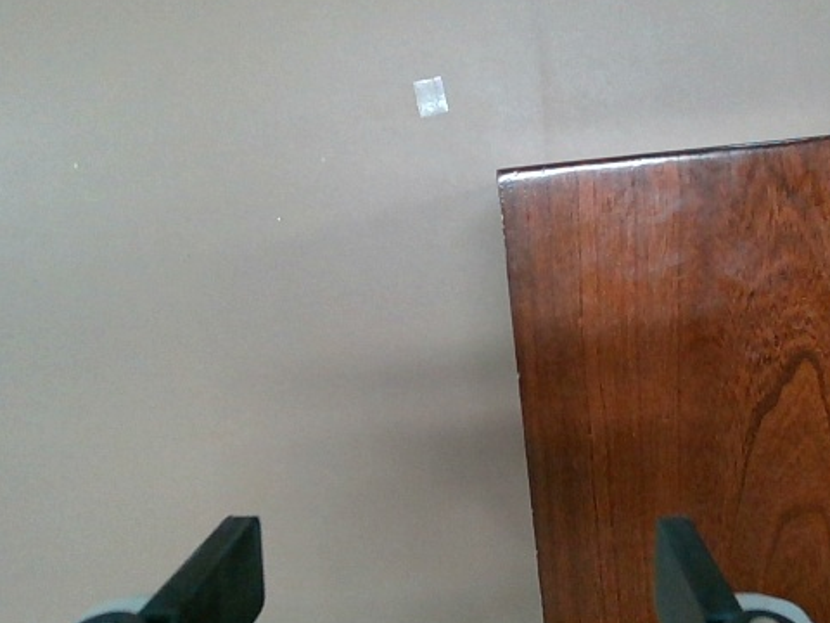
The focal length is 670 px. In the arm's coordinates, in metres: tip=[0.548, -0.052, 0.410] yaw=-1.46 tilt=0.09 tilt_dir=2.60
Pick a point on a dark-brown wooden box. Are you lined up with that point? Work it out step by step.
Dark-brown wooden box: pixel (756, 405)
Going straight down, the gripper lands at: (515, 287)
Offset right in the picture: about 0.139 m
Offset up in the picture: about -0.036 m
Picture right, in the arm's axes = (cos(yaw), sin(yaw)) = (cos(-1.46), sin(-1.46)) = (0.111, -0.994)
Picture up, in the arm's axes = (-sin(yaw), cos(yaw)) = (0.994, 0.111)
Move = offset right * picture right + offset up * picture up = 0.139 * (0.111, -0.994) + (-0.036) * (0.994, 0.111) = (-0.020, -0.142) m
Goal = tip + move = (0.548, -0.052) + (-0.020, -0.142) = (0.528, -0.194) m
Distance to move = sqrt((-0.020)^2 + (-0.142)^2) = 0.143 m
Lined up (within 0.02 m)? 0.143 >= 0.02, so no
